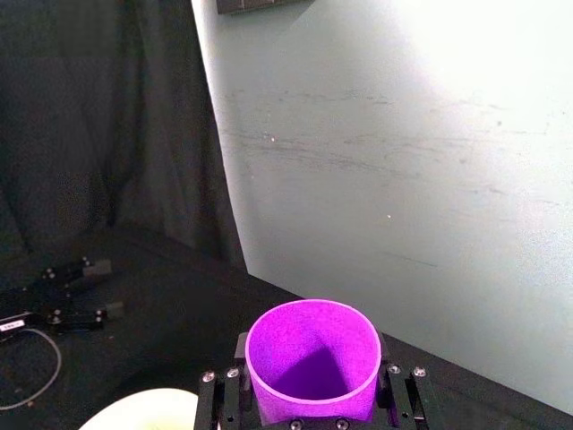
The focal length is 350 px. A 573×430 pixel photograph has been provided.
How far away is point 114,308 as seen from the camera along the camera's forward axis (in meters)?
0.425

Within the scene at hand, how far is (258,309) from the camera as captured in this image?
1.820ft

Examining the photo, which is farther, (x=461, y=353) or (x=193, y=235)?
(x=193, y=235)

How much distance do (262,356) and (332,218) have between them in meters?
0.716

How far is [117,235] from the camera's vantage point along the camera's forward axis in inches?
33.45

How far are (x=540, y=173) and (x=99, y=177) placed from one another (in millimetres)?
913

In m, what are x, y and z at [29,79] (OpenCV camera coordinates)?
(-0.524, -0.278, 0.712)

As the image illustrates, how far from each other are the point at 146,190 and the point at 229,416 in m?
0.914

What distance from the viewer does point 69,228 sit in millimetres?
842

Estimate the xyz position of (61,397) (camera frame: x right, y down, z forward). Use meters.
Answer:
(-0.277, 0.224, 0.431)

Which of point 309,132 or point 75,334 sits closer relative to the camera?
point 75,334

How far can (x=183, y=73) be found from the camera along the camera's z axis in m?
0.878

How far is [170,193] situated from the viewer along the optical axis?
987 mm

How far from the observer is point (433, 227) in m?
0.700

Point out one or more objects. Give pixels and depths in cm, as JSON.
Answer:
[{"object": "cup", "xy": [313, 357], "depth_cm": 16.3}]

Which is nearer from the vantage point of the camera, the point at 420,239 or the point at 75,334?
the point at 75,334

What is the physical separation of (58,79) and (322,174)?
0.609 metres

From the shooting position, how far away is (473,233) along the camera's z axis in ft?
2.147
